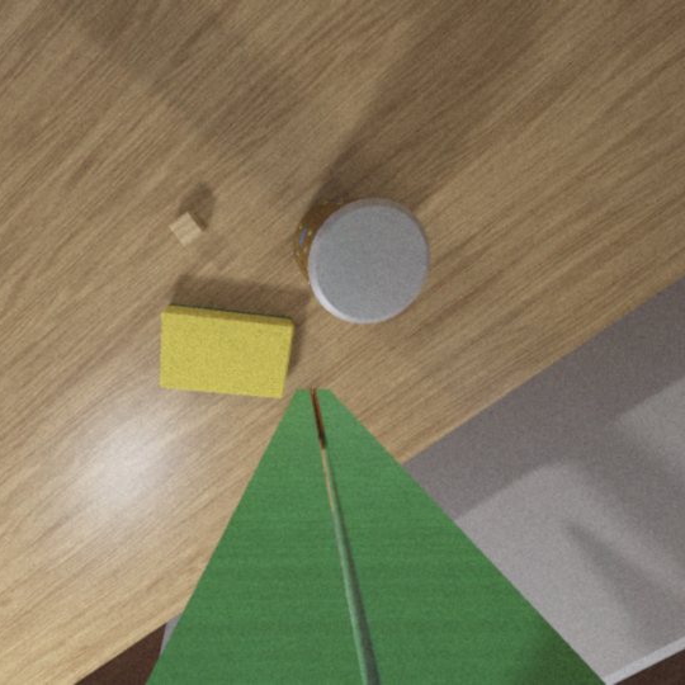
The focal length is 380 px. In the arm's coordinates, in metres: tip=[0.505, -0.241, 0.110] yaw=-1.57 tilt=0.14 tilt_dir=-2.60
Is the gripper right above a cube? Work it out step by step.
Cube: at (187, 227)
Spot straight below the gripper: (284, 294)
Gap right in the picture ≈ -0.075 m
Gap up in the picture ≈ 0.059 m
Picture right, in the arm's axes = (cos(yaw), sin(yaw)) = (cos(-1.57), sin(-1.57)) = (0.001, -1.000)
Picture up, in the arm's axes = (-sin(yaw), cos(yaw)) = (1.000, 0.001)
Move = gap right × picture right + gap up × picture up = -0.075 × (0.001, -1.000) + 0.059 × (1.000, 0.001) = (0.059, 0.075) m
Target = tip + move = (0.505, -0.241) + (0.059, 0.075) = (0.564, -0.166) m
Distance to move = √(0.059² + 0.075²) = 0.095 m
Lined up (within 0.02 m)? 0.095 ≥ 0.02, so no
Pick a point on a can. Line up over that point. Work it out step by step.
Can: at (363, 256)
Spot straight below the gripper: (284, 294)
Gap right in the picture ≈ 0.040 m
Gap up in the picture ≈ 0.047 m
Picture right, in the arm's axes = (cos(yaw), sin(yaw)) = (cos(-1.57), sin(-1.57)) = (0.001, -1.000)
Picture up, in the arm's axes = (-sin(yaw), cos(yaw)) = (1.000, 0.001)
Move = gap right × picture right + gap up × picture up = 0.040 × (0.001, -1.000) + 0.047 × (1.000, 0.001) = (0.047, -0.040) m
Target = tip + move = (0.505, -0.241) + (0.047, -0.040) = (0.552, -0.281) m
Distance to move = √(0.047² + (-0.040)²) = 0.062 m
Lined up already (within 0.02 m)? 0.062 ≥ 0.02, so no
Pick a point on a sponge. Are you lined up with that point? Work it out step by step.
Sponge: at (225, 350)
Spot straight below the gripper: (284, 294)
Gap right in the picture ≈ -0.053 m
Gap up in the picture ≈ -0.042 m
Picture right, in the arm's axes = (cos(yaw), sin(yaw)) = (cos(-1.57), sin(-1.57)) = (0.001, -1.000)
Picture up, in the arm's axes = (-sin(yaw), cos(yaw)) = (1.000, 0.001)
Move = gap right × picture right + gap up × picture up = -0.053 × (0.001, -1.000) + (-0.042) × (1.000, 0.001) = (-0.042, 0.053) m
Target = tip + move = (0.505, -0.241) + (-0.042, 0.053) = (0.463, -0.188) m
Distance to move = √((-0.042)² + 0.053²) = 0.068 m
Lined up (within 0.02 m)? 0.068 ≥ 0.02, so no
